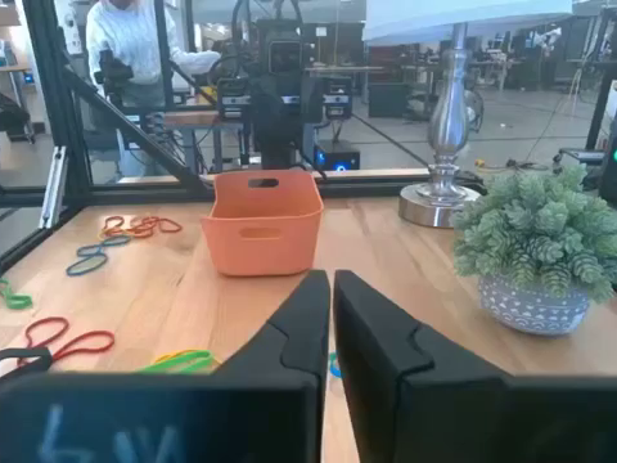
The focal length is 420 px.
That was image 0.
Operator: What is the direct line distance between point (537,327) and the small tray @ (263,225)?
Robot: 27.8 cm
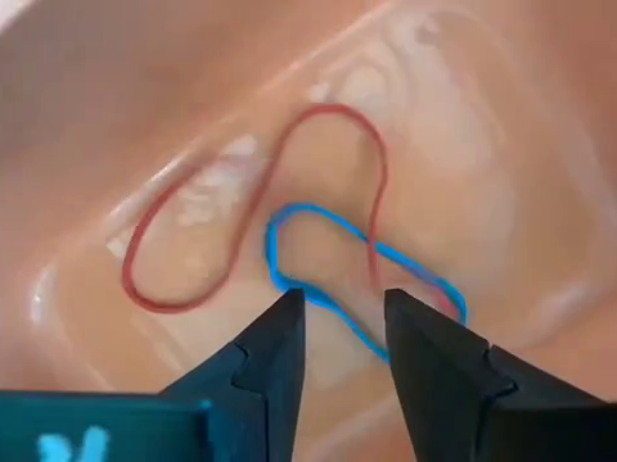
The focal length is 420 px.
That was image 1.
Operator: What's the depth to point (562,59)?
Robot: 12.4 cm
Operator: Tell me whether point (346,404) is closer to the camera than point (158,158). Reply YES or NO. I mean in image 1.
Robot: NO
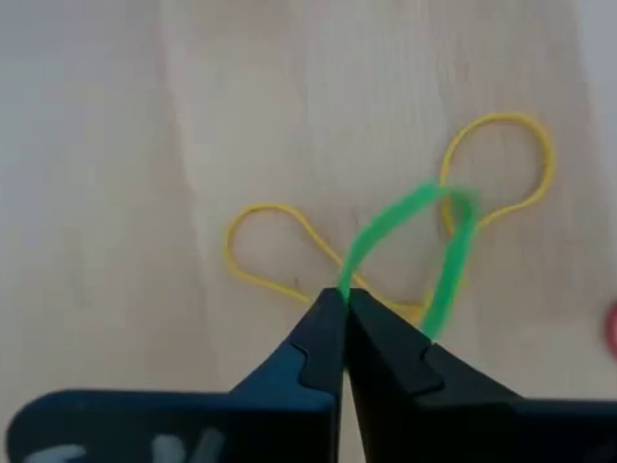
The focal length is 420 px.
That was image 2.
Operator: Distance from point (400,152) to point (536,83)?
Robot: 4.9 cm
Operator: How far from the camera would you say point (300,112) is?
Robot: 14.4 cm
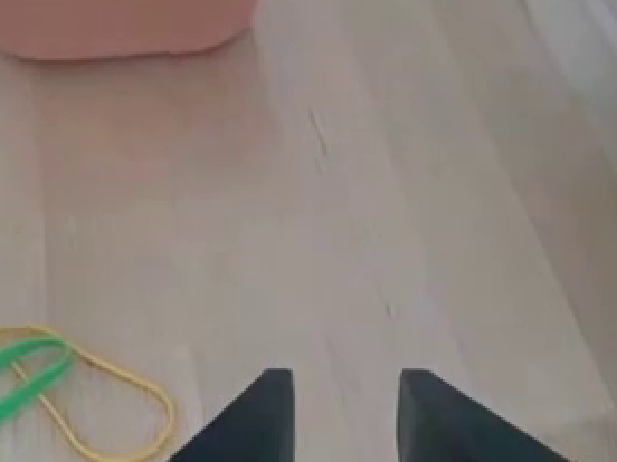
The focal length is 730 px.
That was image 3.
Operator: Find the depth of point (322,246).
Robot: 27.8 cm
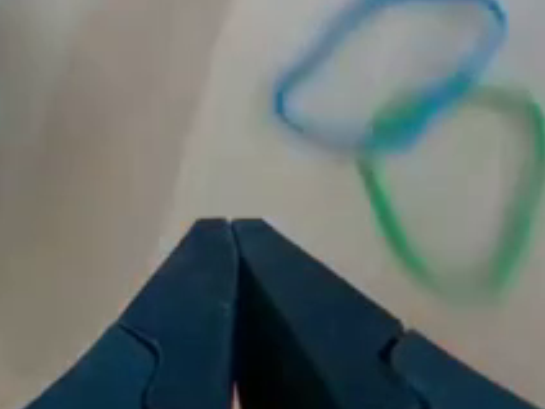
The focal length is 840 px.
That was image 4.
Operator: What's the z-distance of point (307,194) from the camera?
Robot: 25.9 cm
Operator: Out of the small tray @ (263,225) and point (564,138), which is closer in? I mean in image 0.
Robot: The small tray @ (263,225)
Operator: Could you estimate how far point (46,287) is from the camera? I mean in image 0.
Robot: 46.9 cm
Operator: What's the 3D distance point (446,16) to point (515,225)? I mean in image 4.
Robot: 6.5 cm
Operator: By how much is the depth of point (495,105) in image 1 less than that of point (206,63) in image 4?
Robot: 13.5 cm
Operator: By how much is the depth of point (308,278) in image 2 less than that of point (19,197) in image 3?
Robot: 13.0 cm
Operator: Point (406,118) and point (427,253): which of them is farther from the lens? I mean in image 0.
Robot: Point (406,118)
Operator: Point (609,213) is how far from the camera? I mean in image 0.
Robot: 35.1 cm
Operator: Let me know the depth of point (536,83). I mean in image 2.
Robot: 13.9 cm
